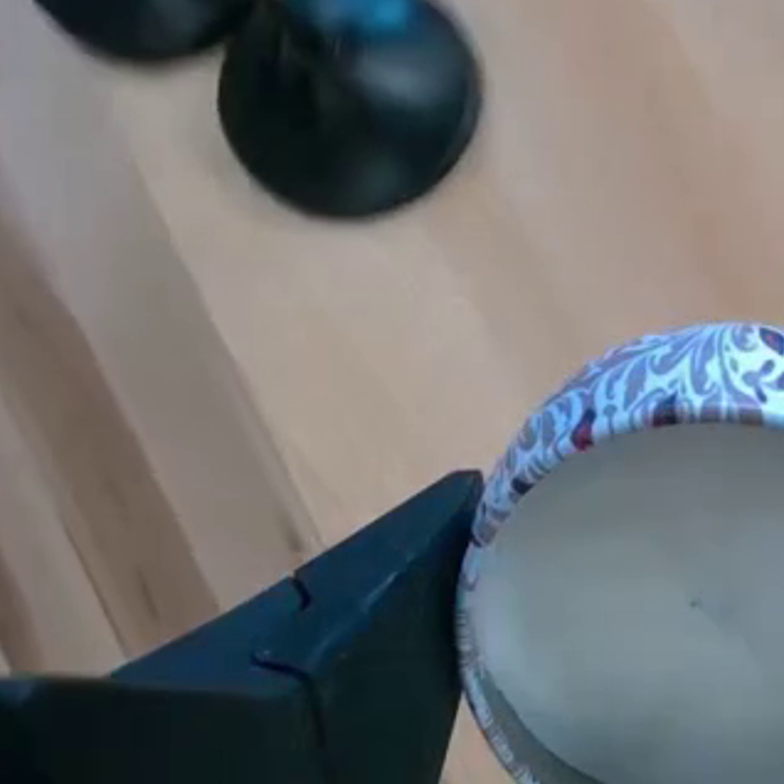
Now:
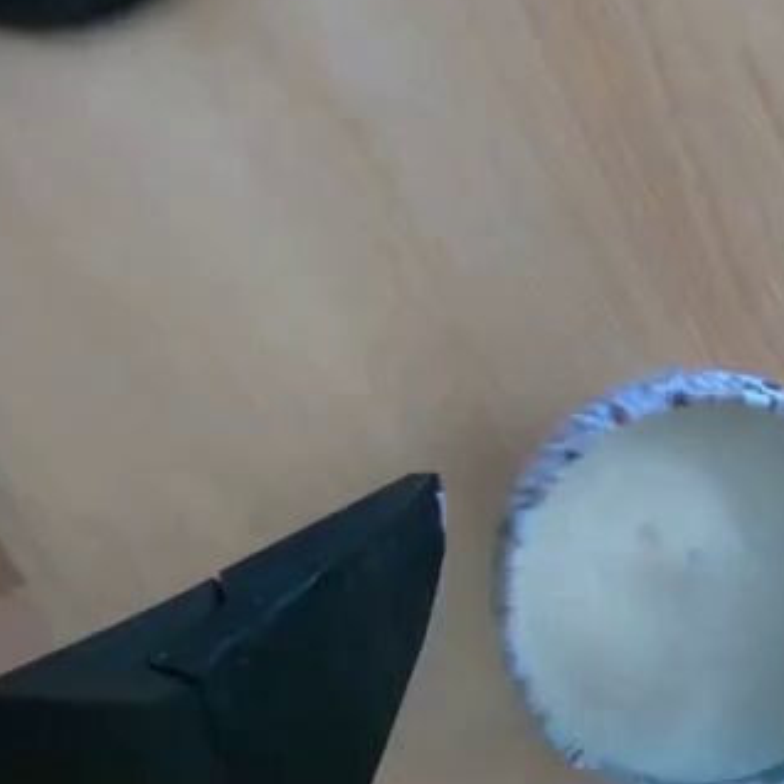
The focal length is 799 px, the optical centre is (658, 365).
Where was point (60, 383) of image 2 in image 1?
[343, 442]
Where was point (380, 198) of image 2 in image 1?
[556, 316]
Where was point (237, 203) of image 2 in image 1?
[463, 322]
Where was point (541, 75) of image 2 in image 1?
[662, 233]
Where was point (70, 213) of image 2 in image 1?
[357, 330]
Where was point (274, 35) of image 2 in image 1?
[490, 214]
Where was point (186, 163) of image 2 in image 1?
[431, 297]
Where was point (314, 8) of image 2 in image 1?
[515, 197]
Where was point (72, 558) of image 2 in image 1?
hidden
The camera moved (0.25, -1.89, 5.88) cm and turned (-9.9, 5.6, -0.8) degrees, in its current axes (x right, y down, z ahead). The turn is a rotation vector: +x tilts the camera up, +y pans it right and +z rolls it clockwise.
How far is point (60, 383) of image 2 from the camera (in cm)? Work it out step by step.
Match in image 1: (343, 442)
Lens distortion: too large to triangulate
Depth ≈ 13.3 cm
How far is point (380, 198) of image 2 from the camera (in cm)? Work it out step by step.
Match in image 1: (556, 316)
Lens distortion: small
Without the rotation = (556, 316) rotated by (9.9, -5.6, 0.8) degrees = (473, 170)
Shift in x = 473 − 380 = 93 px
Pixels from centre = 473 − 658 = -185 px
Depth = (focal length × move right − pixels from centre × move ahead) / shift = (799 × 0.25 − (-185) × 5.88) / 93 = (199.75 − (-1087.8)) / 93 = 1287.55 / 93 = 13.8 cm
